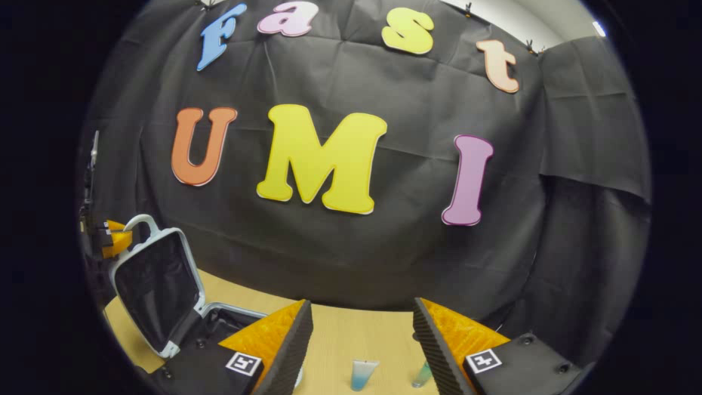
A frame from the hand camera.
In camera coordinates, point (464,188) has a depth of 0.693 m.
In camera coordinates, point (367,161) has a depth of 0.716 m.
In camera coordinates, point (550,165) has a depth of 0.715 m.
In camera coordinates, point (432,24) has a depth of 0.683 m.
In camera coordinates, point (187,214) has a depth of 0.774 m.
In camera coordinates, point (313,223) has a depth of 0.737 m.
